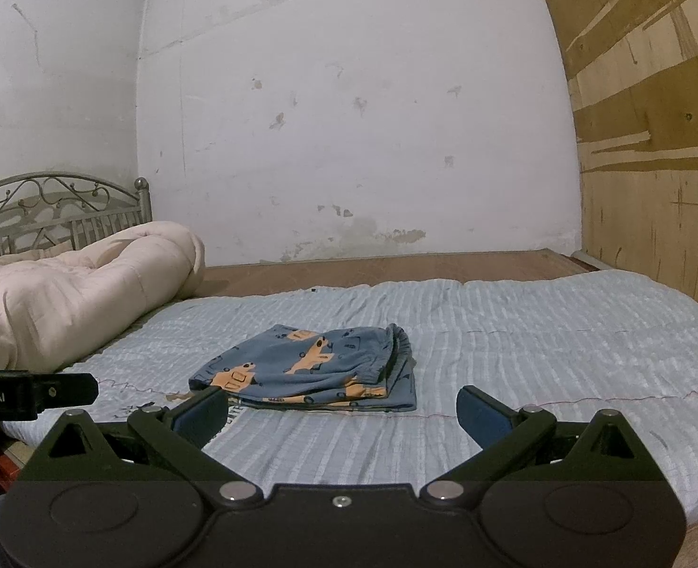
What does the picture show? A black gripper faces a folded blue garment with orange patterns on a pale striped bed, with a cream quilt to the left and a worn white wall behind.
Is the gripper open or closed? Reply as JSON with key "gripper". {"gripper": "open"}
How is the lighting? Dim and fairly even
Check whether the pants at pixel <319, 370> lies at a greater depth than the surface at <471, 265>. No.
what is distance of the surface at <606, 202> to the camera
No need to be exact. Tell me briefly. Close to 1.0 m.
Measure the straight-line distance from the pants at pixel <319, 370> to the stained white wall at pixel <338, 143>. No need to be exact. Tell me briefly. Roughly 1.3 m.
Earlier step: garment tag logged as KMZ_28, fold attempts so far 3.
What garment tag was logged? KMZ_28
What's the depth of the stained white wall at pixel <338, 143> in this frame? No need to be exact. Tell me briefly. Estimated at 1.5 m.
